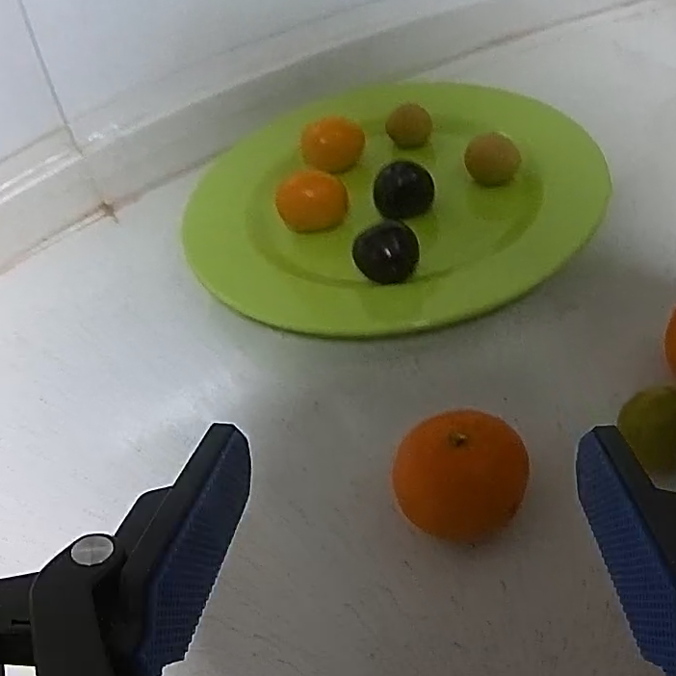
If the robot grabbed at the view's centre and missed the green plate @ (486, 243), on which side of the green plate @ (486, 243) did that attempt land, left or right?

Left

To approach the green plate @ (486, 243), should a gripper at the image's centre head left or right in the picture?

Right

